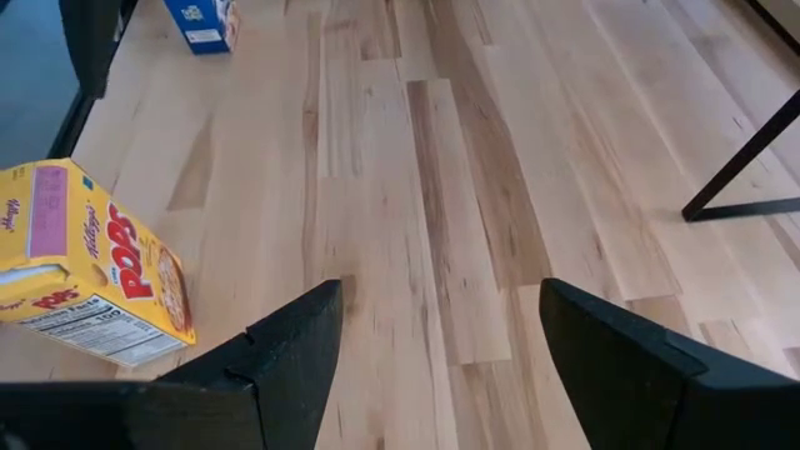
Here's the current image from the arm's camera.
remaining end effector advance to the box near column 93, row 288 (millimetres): 72
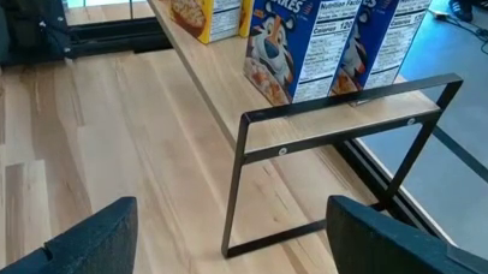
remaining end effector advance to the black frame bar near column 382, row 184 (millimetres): 316
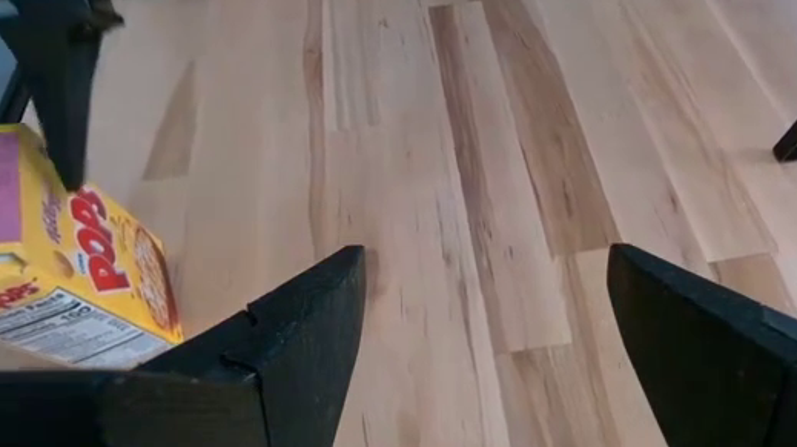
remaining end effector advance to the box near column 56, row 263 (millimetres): 77
